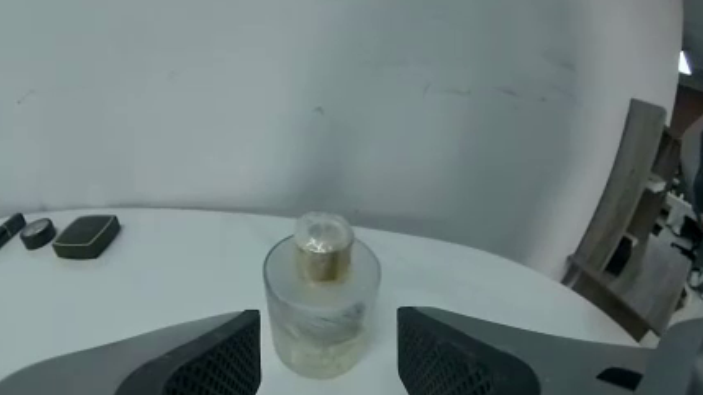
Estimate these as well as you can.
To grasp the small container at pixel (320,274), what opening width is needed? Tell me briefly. Somewhere near 0.058 meters.
